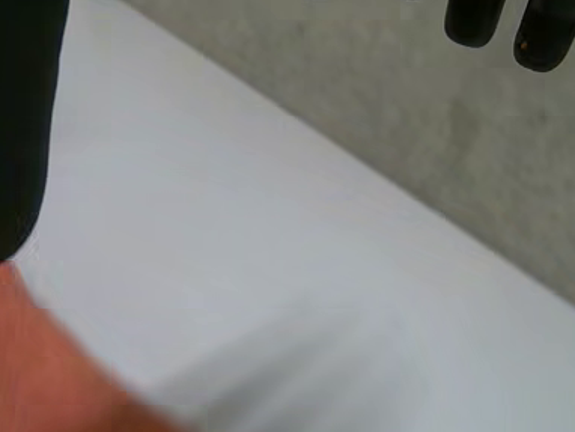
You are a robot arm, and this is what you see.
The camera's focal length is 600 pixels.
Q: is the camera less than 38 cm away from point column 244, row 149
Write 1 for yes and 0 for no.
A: 0
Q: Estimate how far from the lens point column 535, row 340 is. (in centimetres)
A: Maybe 52.7 cm.
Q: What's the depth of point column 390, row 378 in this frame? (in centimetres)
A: Somewhere near 40.6 cm.
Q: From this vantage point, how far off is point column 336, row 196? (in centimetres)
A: 60.7 cm, roughly.
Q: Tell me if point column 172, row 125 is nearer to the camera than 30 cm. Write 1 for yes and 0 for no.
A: 0
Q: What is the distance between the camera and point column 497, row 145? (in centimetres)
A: About 63.1 cm.
